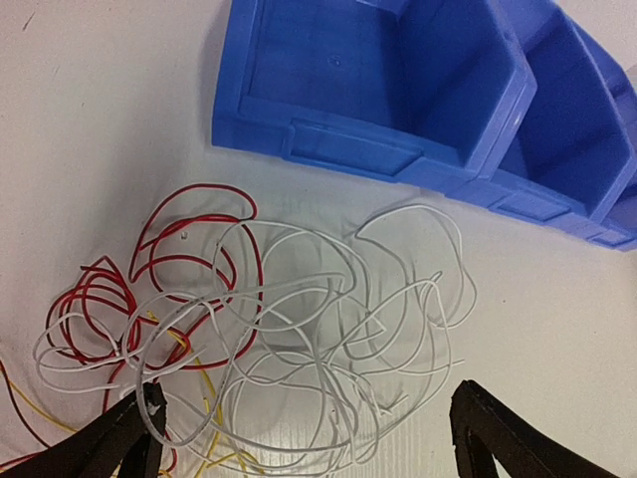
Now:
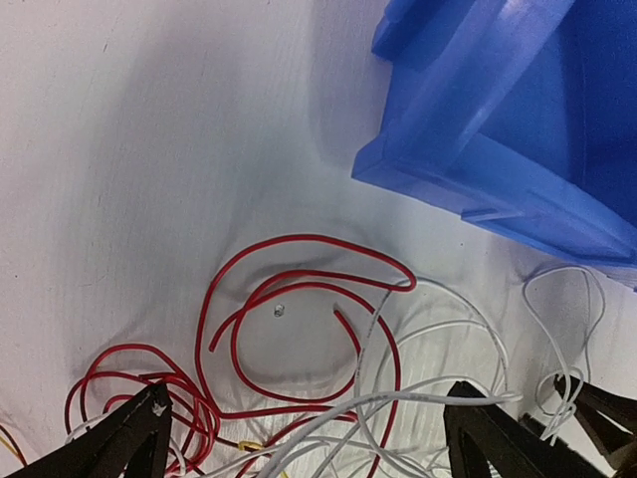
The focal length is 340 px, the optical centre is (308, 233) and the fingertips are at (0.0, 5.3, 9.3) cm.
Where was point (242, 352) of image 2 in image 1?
[156, 266]
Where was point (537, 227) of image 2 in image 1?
[330, 149]
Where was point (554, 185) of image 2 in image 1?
[317, 114]
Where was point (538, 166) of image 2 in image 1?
[303, 106]
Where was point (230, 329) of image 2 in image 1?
[148, 249]
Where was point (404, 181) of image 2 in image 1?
[232, 132]
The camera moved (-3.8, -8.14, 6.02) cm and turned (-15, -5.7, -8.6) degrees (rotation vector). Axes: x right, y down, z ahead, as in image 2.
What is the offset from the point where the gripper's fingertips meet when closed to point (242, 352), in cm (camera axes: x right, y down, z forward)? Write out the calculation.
Match in image 1: (156, 266)
Lens distortion: small
Corrected for the turn = (156, 266) rotated by (15, 5.7, 8.6) degrees = (196, 157)
Shift in y = 157 - 352 = -195 px
Pixels from centre = 157 - 233 = -76 px
Depth = (focal length * move down - pixels from centre * move ahead) / shift = (340 * (-8.14) - (-76) * 6.02) / (-195) = (-2767.6 - (-457.52)) / (-195) = -2310.08 / (-195) = 11.8 cm
Right of the camera: about -2.4 cm
Down from the camera: about 4.4 cm
From the fingertips = (right, down, depth) - fingertips = (-2.4, 4.4, 11.8) - (0.0, 5.3, 9.3) = (-2.4, -0.9, 2.5) cm
Between the fingers? no
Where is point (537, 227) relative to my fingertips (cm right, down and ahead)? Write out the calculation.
Match in image 1: (330, 149)
Lens distortion: large, but it mostly cancels out here
Corrected for the turn = (330, 149) rotated by (15, 5.7, 8.6) degrees = (390, 51)
Shift in y = 51 - 227 = -176 px
Pixels from centre = 51 - 233 = -182 px
Depth = (focal length * move down - pixels from centre * move ahead) / shift = (340 * (-8.14) - (-182) * 6.02) / (-176) = (-2767.6 - (-1095.64)) / (-176) = -1671.96 / (-176) = 9.5 cm
Right of the camera: about 7.6 cm
Down from the camera: about -0.2 cm
From the fingertips = (right, down, depth) - fingertips = (7.6, -0.2, 9.5) - (0.0, 5.3, 9.3) = (7.6, -5.5, 0.2) cm
Between the fingers? no
